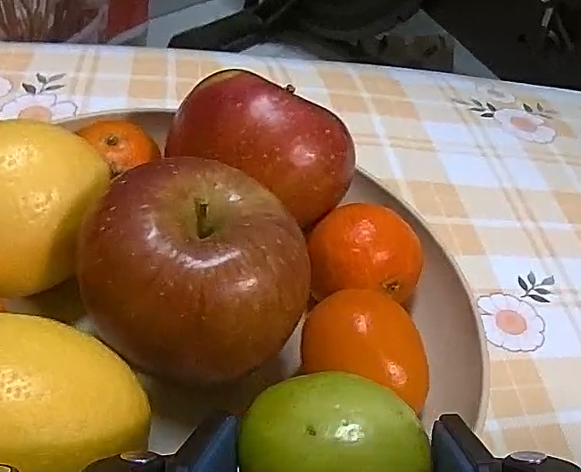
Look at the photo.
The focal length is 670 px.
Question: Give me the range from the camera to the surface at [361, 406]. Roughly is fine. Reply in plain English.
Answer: The camera is separated from the surface at [361, 406] by 6 inches.

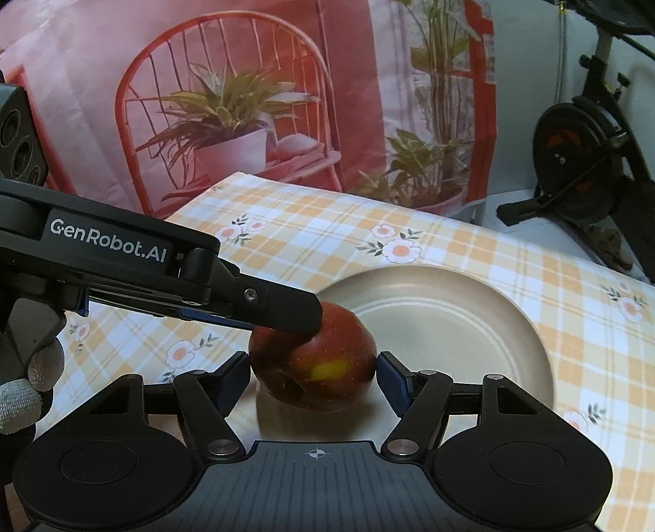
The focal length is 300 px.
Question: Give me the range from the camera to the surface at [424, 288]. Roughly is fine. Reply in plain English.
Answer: The camera is separated from the surface at [424, 288] by 9 inches.

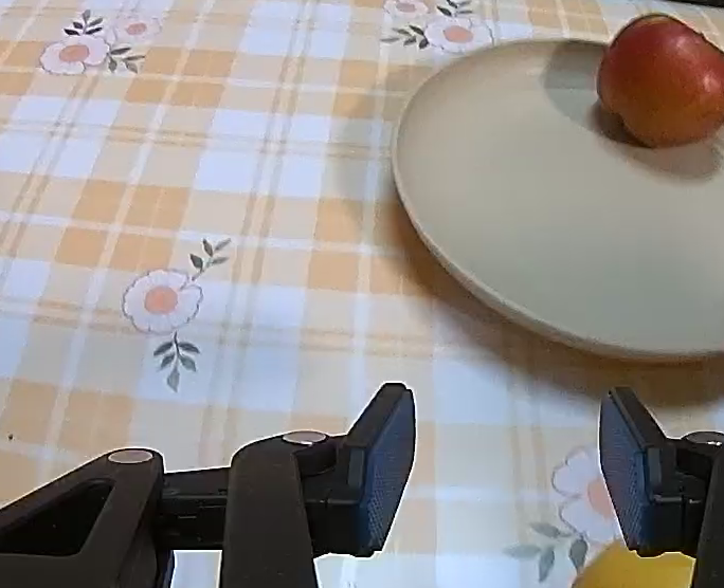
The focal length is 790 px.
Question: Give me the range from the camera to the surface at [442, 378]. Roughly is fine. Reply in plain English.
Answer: The camera is separated from the surface at [442, 378] by 11 inches.

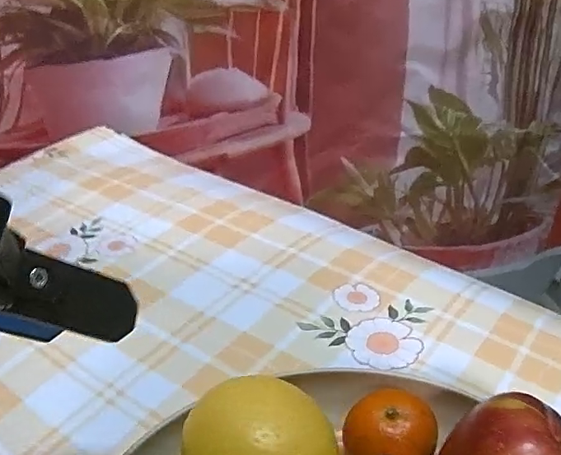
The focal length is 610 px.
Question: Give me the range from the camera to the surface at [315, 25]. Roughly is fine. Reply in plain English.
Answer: The camera is separated from the surface at [315, 25] by 24 inches.

